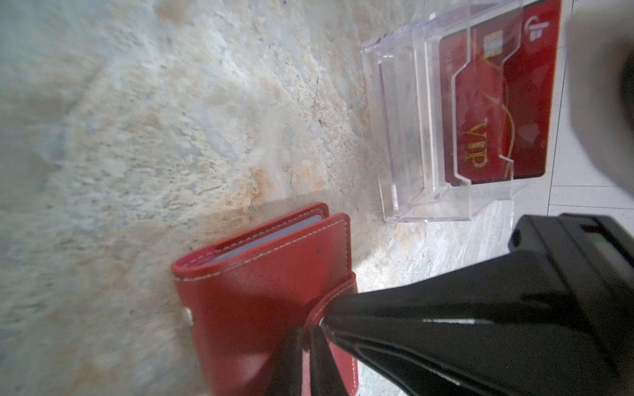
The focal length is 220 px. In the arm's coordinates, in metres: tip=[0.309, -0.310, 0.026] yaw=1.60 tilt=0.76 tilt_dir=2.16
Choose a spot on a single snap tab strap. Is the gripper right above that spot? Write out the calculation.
Single snap tab strap: at (337, 294)
Where the gripper would land: (305, 336)
Gap right in the image ≈ 0.021 m
Gap up in the image ≈ 0.010 m
Image right, in the arm's axes = (cos(yaw), sin(yaw)) = (cos(1.60), sin(1.60)) = (-0.029, 1.000)
Image up, in the arm's axes = (-sin(yaw), cos(yaw)) = (-1.000, -0.029)
Move = gap right * image right + gap up * image up = 0.021 * (-0.029, 1.000) + 0.010 * (-1.000, -0.029) = (-0.011, 0.021) m
Target = tip + move = (0.309, -0.310) + (-0.011, 0.021) = (0.298, -0.289) m
Distance to move = sqrt((-0.011)^2 + 0.021^2) = 0.024 m
Lined up (within 0.02 m)? 0.024 >= 0.02, so no
